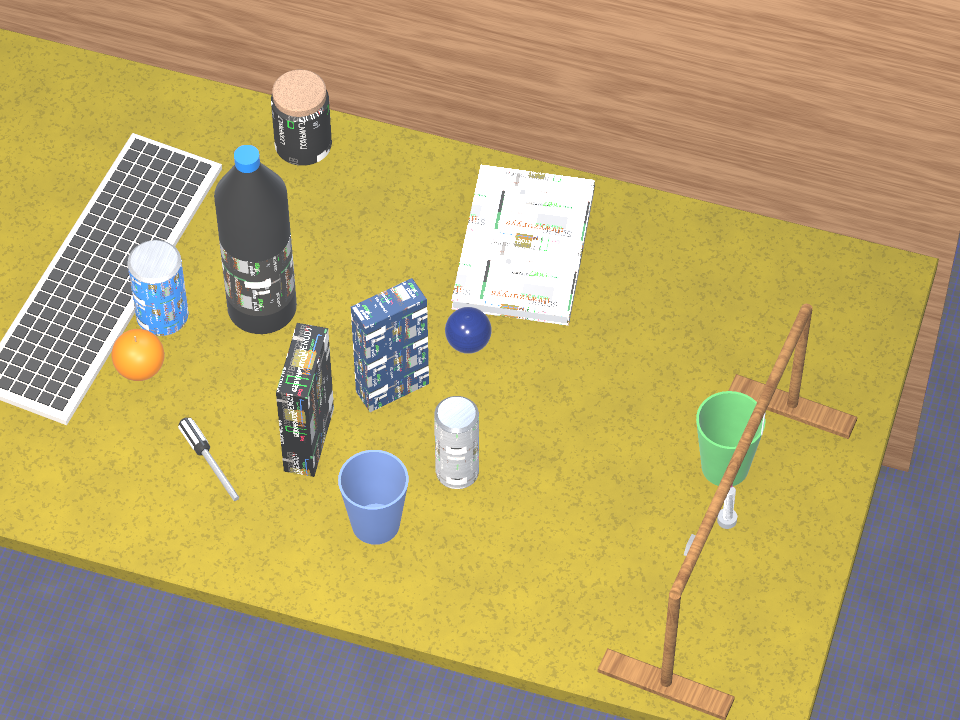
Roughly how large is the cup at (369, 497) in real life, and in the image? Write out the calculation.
Real size ≈ 11.2 cm
Opposite edges: (361, 540), (379, 450)
Size in pixels = √((379 − 361)² + (540 − 450)²) = 92 px
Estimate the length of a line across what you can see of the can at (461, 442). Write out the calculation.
Real size ≈ 5.1 cm
Opposite edges: (435, 442), (478, 442)
Size in pixels = 478 − 435 = 43 px
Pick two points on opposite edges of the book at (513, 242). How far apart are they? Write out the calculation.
Real size ≈ 15.0 cm
Opposite edges: (466, 233), (581, 255)
Size in pixels = √((581 − 466)² + (255 − 233)²) = 117 px
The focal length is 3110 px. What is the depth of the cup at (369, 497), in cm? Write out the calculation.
Distance = focal length × real size / size in pixels = 3110 × 11.2 / 92 = 378.6 cm
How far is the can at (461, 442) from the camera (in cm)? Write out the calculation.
Distance = focal length × real size / size in pixels = 3110 × 5.1 / 43 = 368.9 cm
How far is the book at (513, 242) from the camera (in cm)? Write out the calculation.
Distance = focal length × real size / size in pixels = 3110 × 15.0 / 117 = 398.7 cm
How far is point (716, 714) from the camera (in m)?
3.607
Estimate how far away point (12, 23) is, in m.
4.476
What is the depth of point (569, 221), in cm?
399.3
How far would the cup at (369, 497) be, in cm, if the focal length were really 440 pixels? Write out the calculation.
Distance = focal length × real size / size in pixels = 440 × 11.2 / 92 = 53.6 cm
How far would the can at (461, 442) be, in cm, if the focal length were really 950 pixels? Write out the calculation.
Distance = focal length × real size / size in pixels = 950 × 5.1 / 43 = 112.7 cm
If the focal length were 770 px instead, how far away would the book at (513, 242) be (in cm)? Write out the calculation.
Distance = focal length × real size / size in pixels = 770 × 15.0 / 117 = 98.7 cm
